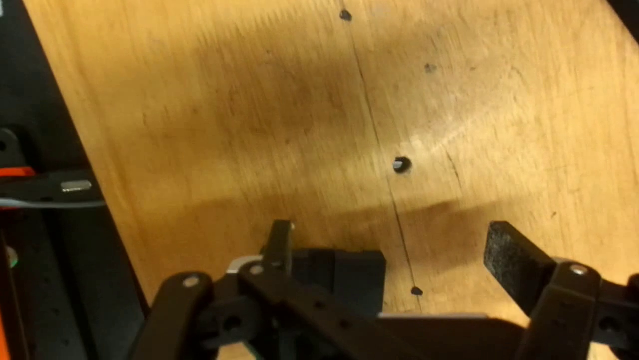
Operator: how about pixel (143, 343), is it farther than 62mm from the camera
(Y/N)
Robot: Y
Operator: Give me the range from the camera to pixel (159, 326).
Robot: roughly 88mm
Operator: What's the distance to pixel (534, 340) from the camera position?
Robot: roughly 77mm
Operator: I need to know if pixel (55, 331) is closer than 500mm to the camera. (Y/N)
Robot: Y
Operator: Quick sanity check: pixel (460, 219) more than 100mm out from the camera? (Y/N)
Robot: Y
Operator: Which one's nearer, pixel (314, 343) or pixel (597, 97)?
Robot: pixel (314, 343)
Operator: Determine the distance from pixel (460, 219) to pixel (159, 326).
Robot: roughly 153mm
